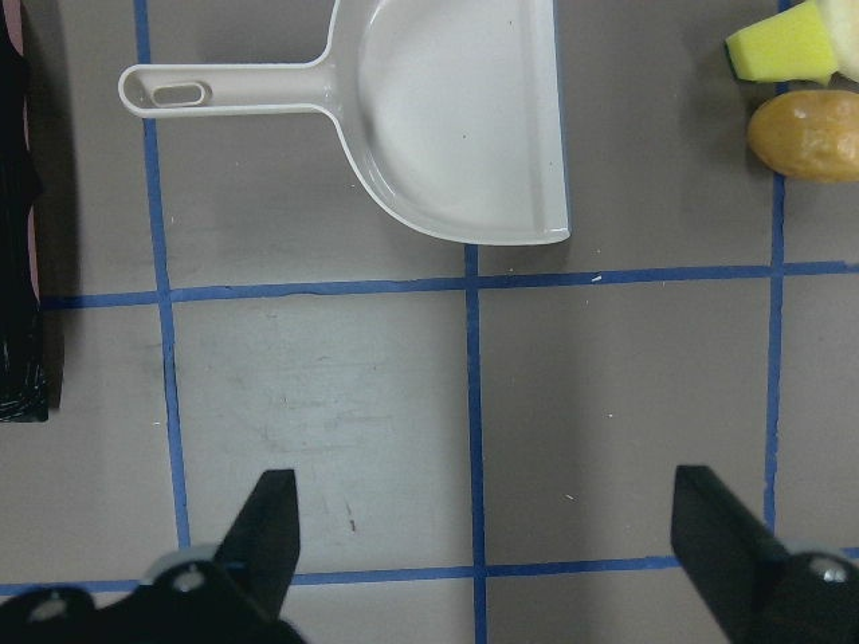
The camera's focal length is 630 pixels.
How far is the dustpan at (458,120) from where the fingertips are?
361 millimetres
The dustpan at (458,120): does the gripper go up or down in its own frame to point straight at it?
up
